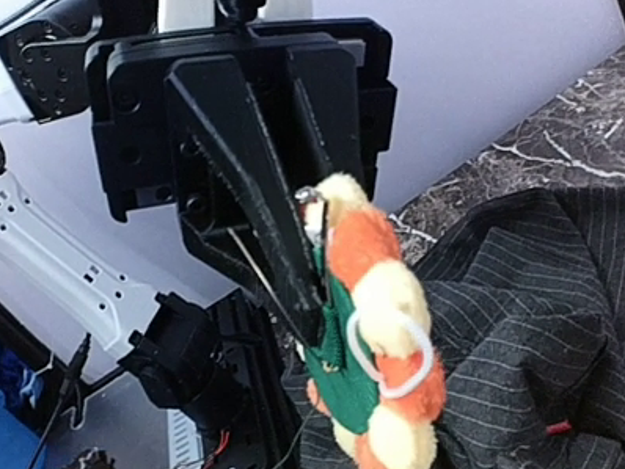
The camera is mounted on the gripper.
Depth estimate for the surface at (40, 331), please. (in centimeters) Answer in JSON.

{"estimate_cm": 67.8}

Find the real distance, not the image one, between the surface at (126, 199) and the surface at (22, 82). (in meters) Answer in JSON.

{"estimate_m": 0.150}

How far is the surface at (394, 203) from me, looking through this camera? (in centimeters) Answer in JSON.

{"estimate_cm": 69.4}

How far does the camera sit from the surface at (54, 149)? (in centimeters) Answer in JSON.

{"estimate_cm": 57.9}

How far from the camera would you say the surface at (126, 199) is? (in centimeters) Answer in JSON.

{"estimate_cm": 17.7}

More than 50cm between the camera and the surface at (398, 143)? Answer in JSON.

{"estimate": true}

